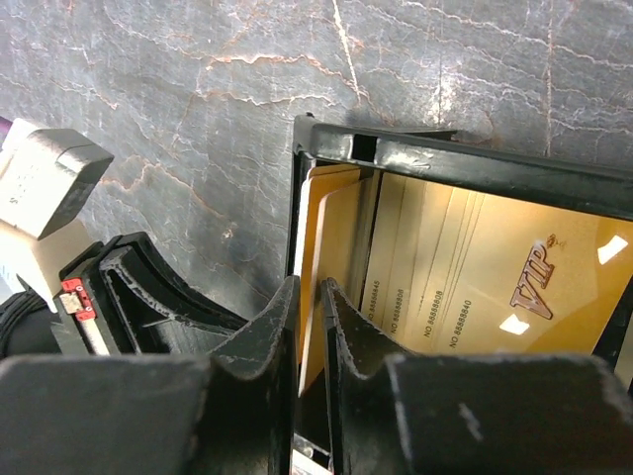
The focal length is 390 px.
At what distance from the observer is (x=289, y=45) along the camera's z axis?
0.642 feet

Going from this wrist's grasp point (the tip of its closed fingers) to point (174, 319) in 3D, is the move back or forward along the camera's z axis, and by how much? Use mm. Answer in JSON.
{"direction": "forward", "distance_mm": 42}

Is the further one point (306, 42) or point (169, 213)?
point (169, 213)

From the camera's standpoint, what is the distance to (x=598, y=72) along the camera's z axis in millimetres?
134

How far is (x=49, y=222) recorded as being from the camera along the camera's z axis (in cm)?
16.2

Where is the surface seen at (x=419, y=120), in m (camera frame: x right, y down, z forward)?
(0.046, -0.052, 0.170)

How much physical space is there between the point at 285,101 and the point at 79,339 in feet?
0.494

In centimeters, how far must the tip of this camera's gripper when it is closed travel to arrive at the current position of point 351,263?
2.9

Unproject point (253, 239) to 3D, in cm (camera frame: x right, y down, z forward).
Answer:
(-3.8, 0.1, 24.1)

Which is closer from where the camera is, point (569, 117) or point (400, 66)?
point (569, 117)

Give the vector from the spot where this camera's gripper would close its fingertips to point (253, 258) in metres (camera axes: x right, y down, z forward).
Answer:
(-0.037, -0.005, 0.096)

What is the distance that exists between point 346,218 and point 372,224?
0.031 m

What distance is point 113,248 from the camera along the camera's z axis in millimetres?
199

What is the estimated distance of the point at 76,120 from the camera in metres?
0.315

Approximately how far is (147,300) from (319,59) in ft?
0.468

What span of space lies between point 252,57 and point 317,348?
156 millimetres

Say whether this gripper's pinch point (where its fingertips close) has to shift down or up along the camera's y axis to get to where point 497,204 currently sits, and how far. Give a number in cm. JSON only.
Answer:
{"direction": "up", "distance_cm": 3.1}

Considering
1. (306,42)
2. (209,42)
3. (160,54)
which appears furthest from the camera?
(160,54)

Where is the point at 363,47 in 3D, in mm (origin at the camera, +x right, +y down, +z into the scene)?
(22, -87, 176)

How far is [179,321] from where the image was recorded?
0.630 ft

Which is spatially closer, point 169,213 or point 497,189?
point 497,189

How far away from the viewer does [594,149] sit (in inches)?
5.50

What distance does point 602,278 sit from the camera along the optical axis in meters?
0.139

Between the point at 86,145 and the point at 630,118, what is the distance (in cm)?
21.7

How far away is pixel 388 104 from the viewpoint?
176 mm

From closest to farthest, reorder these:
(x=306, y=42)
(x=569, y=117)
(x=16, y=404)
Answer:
(x=16, y=404), (x=569, y=117), (x=306, y=42)
